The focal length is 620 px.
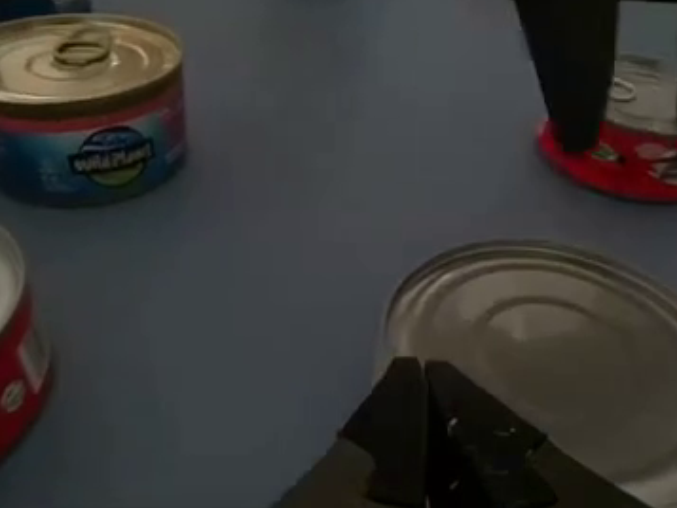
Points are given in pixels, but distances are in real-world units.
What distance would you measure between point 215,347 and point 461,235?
0.101 metres

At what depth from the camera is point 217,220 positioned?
231 mm

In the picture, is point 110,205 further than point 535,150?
No

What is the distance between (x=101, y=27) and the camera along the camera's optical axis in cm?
26.6

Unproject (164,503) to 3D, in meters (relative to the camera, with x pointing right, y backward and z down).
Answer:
(-0.041, -0.142, 0.058)

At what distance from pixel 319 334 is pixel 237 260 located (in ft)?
0.146

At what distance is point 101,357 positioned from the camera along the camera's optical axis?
178mm

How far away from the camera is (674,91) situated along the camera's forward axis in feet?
0.878

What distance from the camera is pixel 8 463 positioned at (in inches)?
5.91

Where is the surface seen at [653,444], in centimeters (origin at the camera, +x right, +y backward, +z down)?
(6.6, -12.3, 4.0)

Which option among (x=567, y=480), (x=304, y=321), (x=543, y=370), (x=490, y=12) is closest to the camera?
(x=567, y=480)

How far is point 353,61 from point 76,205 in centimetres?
18.5

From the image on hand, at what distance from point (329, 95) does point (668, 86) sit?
16.0cm

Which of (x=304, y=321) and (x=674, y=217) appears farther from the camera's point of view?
(x=674, y=217)

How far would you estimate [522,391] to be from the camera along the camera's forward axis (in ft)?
0.434

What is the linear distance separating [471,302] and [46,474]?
110 mm

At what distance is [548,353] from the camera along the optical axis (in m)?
0.140

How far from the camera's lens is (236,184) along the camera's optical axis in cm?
25.0

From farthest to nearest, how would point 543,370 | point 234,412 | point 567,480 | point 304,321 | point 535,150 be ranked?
point 535,150 → point 304,321 → point 234,412 → point 543,370 → point 567,480

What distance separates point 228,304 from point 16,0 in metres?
0.260

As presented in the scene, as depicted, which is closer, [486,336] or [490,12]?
[486,336]

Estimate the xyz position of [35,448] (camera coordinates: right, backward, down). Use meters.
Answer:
(-0.075, -0.153, 0.048)

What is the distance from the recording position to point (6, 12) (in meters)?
0.352
